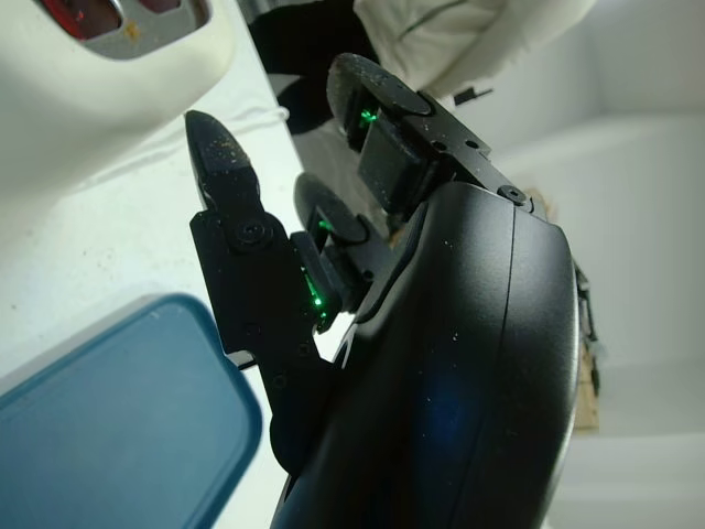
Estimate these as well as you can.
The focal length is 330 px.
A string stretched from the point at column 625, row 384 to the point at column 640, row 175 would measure 179 centimetres.
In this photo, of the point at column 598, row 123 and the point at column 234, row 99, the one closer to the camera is the point at column 234, row 99.
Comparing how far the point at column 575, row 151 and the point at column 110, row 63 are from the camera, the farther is the point at column 575, row 151.
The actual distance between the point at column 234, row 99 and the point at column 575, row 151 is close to 341 centimetres.
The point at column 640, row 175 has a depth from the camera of 272 centimetres.
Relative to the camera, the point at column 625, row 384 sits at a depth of 285 centimetres.
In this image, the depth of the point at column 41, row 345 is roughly 19 centimetres.
